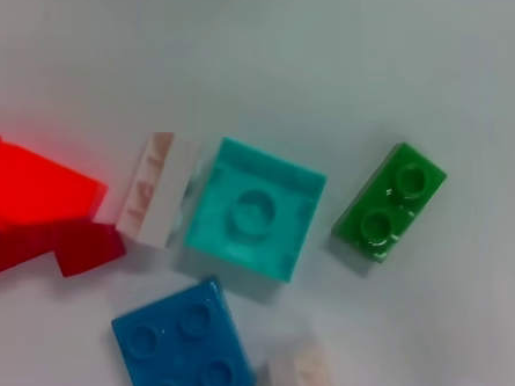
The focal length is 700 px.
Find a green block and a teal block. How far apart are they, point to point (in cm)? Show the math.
Green block: at (390, 201), depth ≈ 19.8 cm
Teal block: at (254, 208), depth ≈ 19.9 cm
Gap across the image ≈ 3.8 cm
Depth gap = 19.9 − 19.8 = 0.1 cm
Total distance = √(gap across the image² + depth gap²) = √(3.8² + 0.1²) = 3.8 cm
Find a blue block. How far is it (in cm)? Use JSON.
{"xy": [183, 347], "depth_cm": 19.4}
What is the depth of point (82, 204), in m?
0.197
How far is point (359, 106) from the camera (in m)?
0.210
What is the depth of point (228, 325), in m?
0.195
